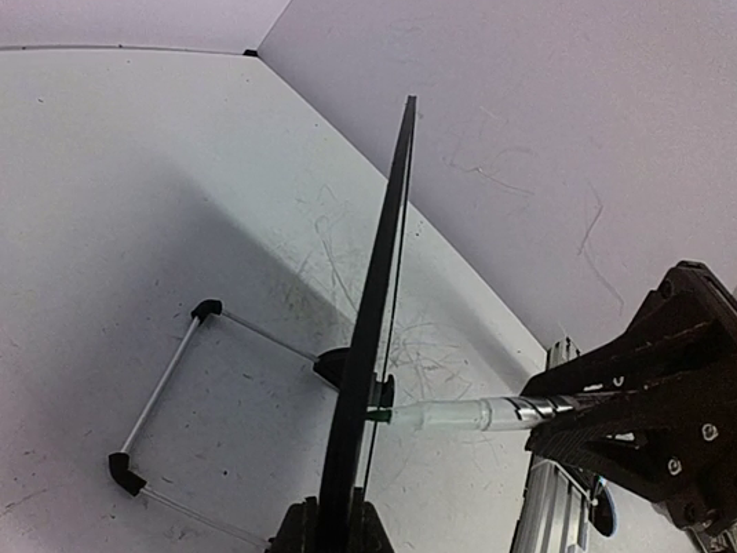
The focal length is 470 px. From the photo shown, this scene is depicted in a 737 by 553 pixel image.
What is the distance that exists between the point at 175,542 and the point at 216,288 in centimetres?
20.1

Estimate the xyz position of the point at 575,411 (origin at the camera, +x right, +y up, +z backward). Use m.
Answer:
(0.065, -0.041, -0.132)

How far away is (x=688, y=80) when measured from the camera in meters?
0.55

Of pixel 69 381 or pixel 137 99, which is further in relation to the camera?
pixel 137 99

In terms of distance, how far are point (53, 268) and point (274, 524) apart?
22.3cm

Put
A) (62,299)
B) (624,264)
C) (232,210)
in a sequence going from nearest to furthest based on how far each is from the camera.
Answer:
(62,299), (232,210), (624,264)

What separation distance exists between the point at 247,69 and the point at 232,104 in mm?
161

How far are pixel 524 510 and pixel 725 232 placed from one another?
52.6 centimetres

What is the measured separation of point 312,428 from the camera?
1.086 feet

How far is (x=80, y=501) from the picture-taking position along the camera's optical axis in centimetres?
19.2

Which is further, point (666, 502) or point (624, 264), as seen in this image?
point (624, 264)

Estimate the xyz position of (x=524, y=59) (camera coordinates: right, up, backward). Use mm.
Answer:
(245, 333, -650)

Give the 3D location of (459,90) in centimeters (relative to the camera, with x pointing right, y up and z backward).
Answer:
(14.9, 29.7, -70.5)

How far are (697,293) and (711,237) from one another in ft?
2.00

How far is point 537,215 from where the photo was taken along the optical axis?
709mm

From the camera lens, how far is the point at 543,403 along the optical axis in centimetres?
13.5

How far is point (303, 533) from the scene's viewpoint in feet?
0.25

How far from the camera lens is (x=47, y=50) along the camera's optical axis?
40.0 cm

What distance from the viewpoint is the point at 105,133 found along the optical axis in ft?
1.26

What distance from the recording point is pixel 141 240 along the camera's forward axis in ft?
1.10

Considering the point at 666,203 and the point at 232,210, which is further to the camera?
the point at 666,203

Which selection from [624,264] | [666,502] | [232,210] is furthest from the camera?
[624,264]

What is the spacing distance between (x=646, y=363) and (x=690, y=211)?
2.048 ft
